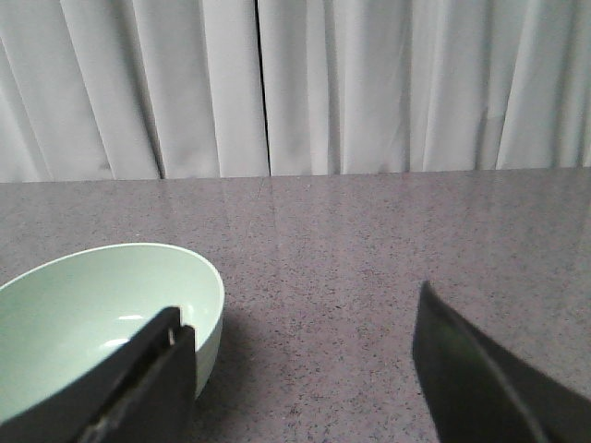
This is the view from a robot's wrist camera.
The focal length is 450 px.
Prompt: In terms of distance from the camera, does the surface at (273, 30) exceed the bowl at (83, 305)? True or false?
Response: True

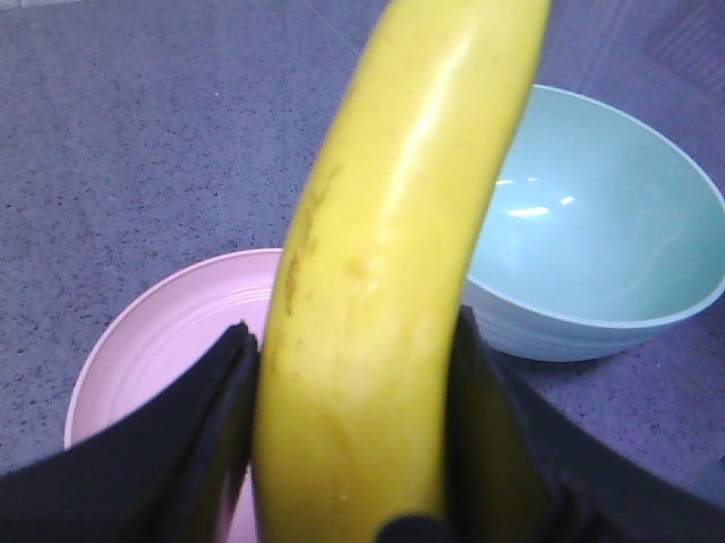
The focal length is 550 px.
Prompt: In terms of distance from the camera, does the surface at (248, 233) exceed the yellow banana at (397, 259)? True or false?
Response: True

